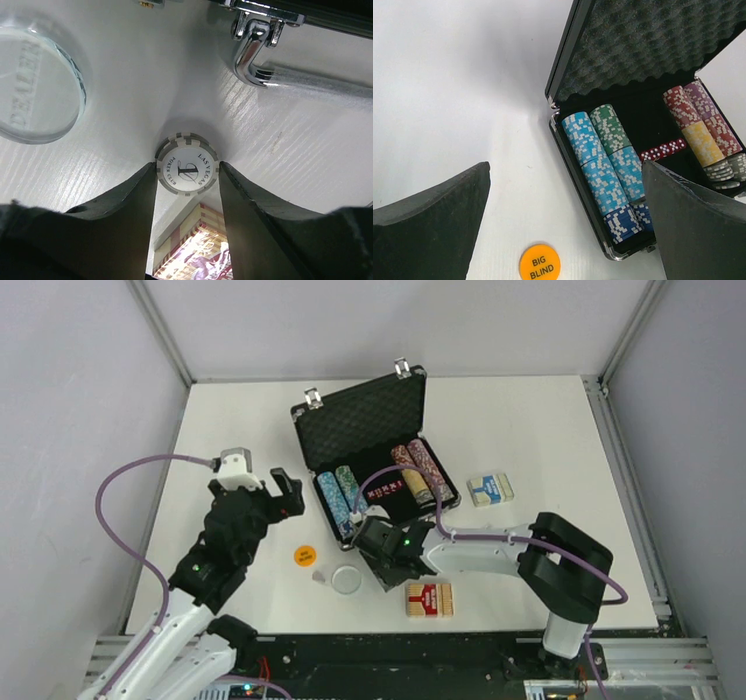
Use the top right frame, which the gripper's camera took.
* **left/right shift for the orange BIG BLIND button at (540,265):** 1.2 in to the left
